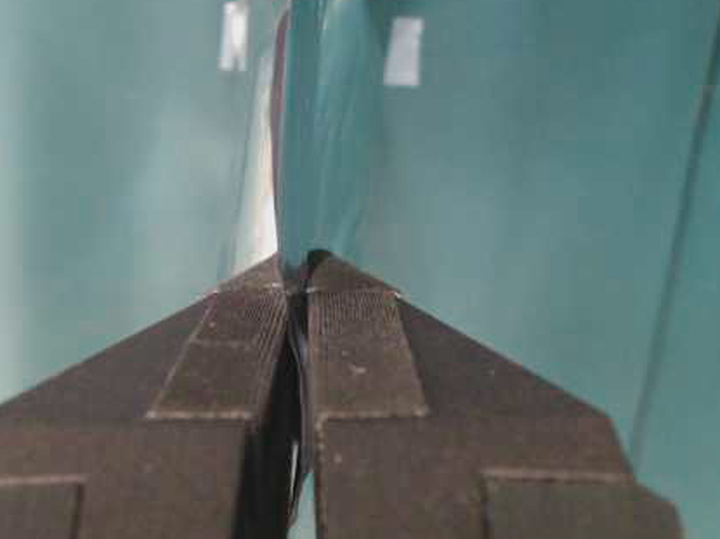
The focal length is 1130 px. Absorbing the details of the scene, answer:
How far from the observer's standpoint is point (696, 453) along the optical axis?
0.365 meters

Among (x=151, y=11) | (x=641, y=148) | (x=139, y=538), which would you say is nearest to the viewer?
(x=139, y=538)

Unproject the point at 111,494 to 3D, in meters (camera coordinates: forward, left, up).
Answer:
(0.080, 0.018, -0.016)

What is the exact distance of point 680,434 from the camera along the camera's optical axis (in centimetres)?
36.1

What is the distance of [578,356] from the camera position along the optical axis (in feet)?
1.130

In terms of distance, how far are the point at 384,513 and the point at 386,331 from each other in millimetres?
37

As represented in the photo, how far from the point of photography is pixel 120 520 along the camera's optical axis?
78 mm

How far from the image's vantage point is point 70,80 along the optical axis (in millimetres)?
290

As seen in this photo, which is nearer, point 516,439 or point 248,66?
point 516,439

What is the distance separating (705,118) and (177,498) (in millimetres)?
271

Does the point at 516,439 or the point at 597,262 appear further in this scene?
the point at 597,262

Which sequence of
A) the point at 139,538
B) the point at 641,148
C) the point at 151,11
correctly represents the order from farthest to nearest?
the point at 641,148 > the point at 151,11 > the point at 139,538

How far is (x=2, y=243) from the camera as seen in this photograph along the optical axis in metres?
0.304

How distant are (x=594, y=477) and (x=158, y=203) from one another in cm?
23.9

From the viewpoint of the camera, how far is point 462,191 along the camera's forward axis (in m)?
0.319

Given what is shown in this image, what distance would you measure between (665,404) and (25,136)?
0.208 m

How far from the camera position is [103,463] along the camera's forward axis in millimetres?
83

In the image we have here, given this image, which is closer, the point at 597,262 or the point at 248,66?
the point at 248,66

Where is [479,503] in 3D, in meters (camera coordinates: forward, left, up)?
(0.079, -0.008, -0.016)

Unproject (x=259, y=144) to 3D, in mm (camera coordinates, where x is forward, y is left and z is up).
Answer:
(305, 27, 34)

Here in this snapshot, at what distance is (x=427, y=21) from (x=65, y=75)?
9.6 cm

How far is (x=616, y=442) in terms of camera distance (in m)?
0.086

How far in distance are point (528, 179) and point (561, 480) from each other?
245mm
